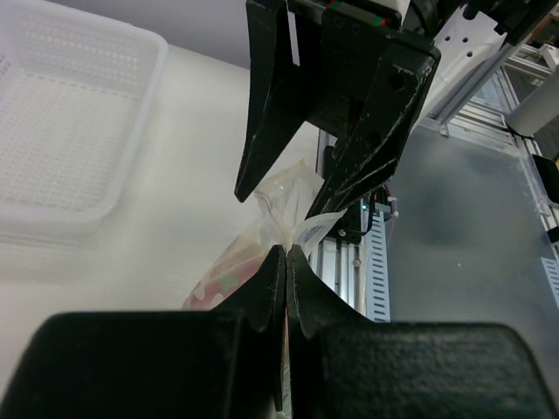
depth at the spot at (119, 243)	446 mm
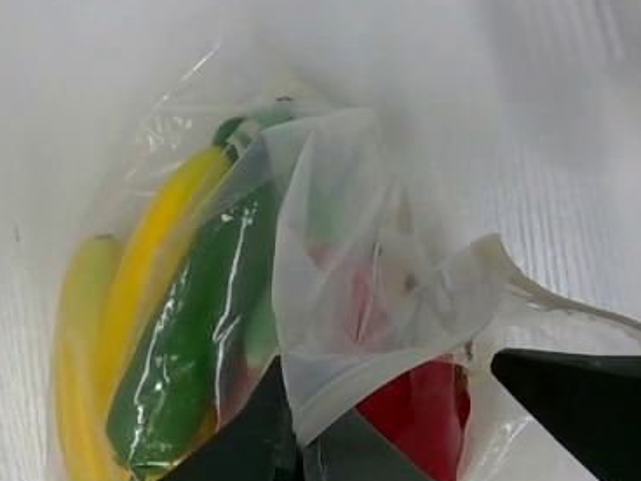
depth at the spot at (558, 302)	318 mm
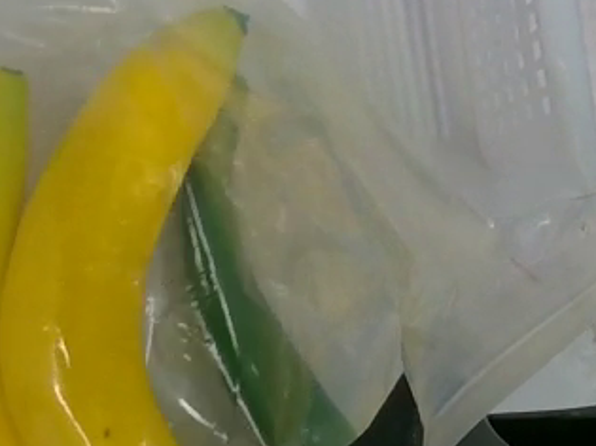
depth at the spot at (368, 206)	314 mm
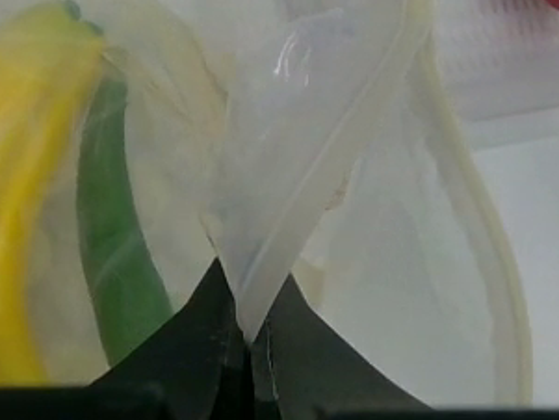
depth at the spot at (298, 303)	113 mm
